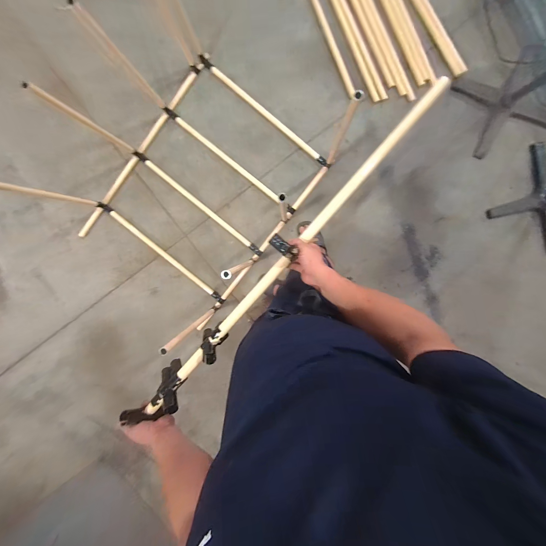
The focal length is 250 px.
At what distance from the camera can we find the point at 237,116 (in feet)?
4.364

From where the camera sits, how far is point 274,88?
4.270ft

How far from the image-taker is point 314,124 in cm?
129.0

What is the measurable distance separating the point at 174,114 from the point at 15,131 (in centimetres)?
91.2

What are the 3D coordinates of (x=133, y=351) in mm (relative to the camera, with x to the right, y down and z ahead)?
(-883, 498, 1608)

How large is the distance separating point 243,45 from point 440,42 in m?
0.987

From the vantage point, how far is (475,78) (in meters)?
1.280

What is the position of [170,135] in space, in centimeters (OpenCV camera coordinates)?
(-53.1, -71.1, 131.3)

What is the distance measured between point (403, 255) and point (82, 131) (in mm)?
1937

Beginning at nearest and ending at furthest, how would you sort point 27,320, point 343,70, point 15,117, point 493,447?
point 493,447 → point 343,70 → point 15,117 → point 27,320

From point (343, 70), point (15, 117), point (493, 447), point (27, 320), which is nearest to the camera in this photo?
point (493, 447)

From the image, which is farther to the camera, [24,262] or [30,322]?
[30,322]

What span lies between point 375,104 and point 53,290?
6.713 feet

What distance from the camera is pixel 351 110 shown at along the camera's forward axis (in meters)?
0.832

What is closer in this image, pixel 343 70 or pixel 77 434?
pixel 343 70

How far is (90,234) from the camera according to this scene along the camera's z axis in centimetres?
143.3

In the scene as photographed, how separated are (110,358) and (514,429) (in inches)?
76.65

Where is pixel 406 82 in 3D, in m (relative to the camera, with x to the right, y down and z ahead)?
(0.675, -0.961, 1.279)

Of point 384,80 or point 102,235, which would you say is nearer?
point 384,80

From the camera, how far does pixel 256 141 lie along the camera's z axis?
4.380 ft

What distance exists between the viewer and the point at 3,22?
144.7 cm

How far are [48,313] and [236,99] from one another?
64.54 inches

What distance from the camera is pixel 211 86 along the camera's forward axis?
1.313m
